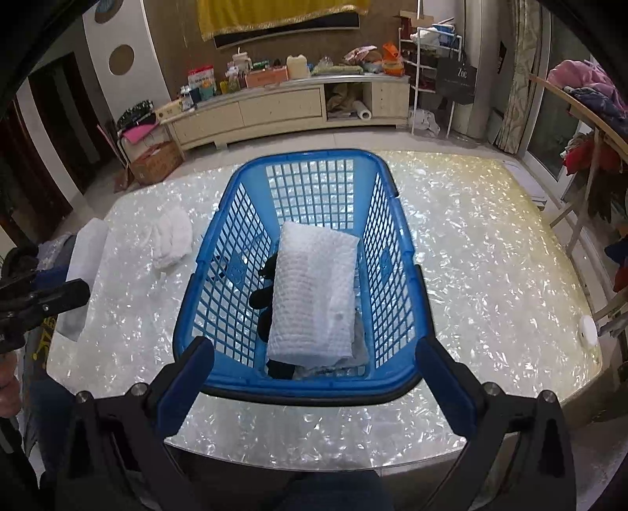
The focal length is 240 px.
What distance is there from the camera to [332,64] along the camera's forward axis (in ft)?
3.818

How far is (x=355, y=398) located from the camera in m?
0.120

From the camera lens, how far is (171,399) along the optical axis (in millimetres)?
63

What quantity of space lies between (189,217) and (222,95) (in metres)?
1.369

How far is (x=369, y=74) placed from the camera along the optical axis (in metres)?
1.172

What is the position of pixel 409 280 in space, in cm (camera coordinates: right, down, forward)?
(6.8, 0.9, 16.5)

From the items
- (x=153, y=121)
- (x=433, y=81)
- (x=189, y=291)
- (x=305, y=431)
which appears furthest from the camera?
(x=153, y=121)

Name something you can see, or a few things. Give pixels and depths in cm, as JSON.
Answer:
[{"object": "folded white waffle towel", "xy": [314, 298], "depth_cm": 20.3}, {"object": "blue plastic lattice basket", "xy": [220, 251], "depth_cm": 22.0}]

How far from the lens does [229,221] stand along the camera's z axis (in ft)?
0.795

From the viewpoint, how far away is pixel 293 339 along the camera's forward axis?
18.6 cm

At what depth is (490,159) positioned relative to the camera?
0.481 metres

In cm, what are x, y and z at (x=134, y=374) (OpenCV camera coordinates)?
(-27.8, 16.4, 26.3)

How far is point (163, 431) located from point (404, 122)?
75.04 inches

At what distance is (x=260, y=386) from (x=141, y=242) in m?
0.473

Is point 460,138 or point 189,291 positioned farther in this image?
point 460,138

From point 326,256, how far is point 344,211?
0.138m

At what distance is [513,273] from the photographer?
0.291 meters

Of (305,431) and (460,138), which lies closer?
(305,431)
